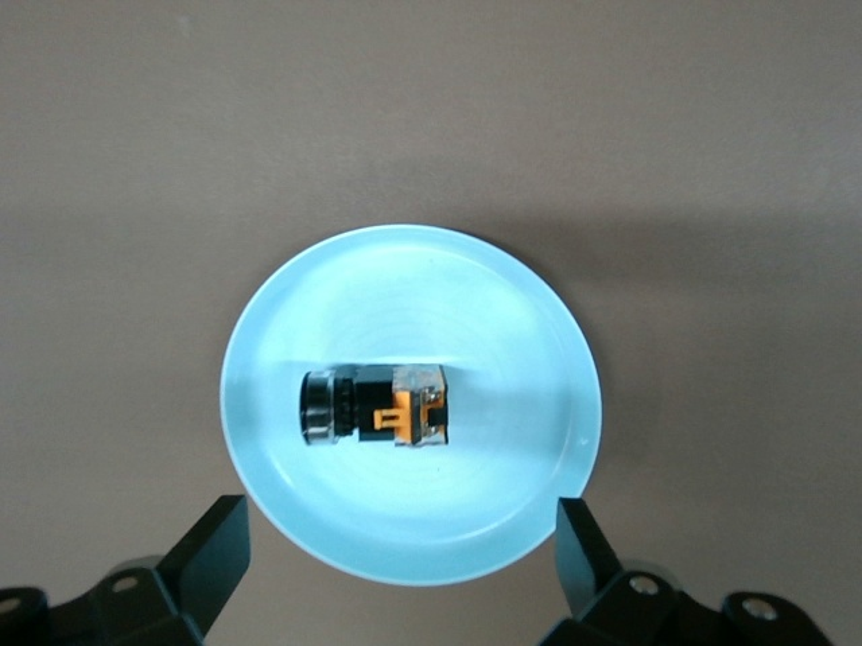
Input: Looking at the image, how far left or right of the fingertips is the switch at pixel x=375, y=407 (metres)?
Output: Estimate: 0.017 m to the left.
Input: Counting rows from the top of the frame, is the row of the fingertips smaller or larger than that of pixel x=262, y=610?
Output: The row number is smaller for the fingertips.
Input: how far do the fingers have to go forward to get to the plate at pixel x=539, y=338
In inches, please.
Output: Approx. 3.6 in.
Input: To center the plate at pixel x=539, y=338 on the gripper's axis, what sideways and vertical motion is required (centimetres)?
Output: Go 6.0 cm to the right and 5.0 cm up.
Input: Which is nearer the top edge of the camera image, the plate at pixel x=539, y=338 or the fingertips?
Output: The plate at pixel x=539, y=338 is closer to the top edge than the fingertips.
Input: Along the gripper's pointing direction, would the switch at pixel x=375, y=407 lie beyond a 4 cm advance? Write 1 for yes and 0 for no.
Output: 1
